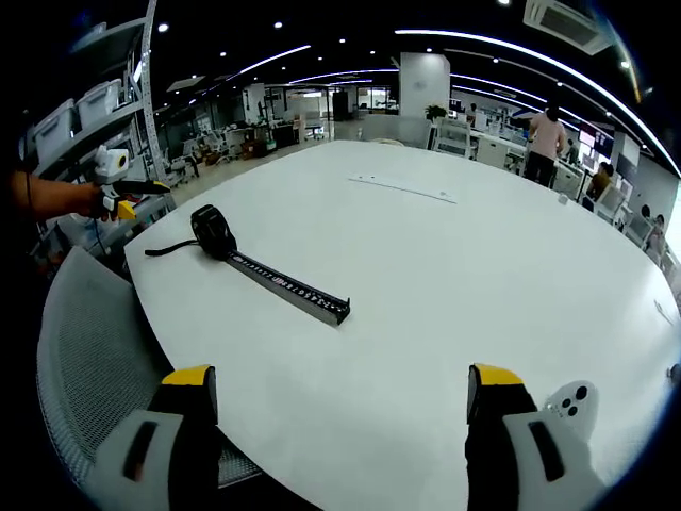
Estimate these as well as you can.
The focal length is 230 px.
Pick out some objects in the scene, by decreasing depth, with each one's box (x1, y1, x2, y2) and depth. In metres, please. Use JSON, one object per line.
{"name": "white office chair", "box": [304, 111, 323, 139], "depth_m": 5.092}
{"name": "green potted plant", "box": [425, 104, 447, 121], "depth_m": 2.820}
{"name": "white office chair", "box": [433, 119, 470, 159], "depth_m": 2.320}
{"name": "white office chair", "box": [477, 137, 508, 169], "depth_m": 2.171}
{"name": "gray mesh chair", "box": [361, 114, 431, 149], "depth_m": 1.064}
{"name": "black tape measure", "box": [145, 204, 350, 326], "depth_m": 0.315}

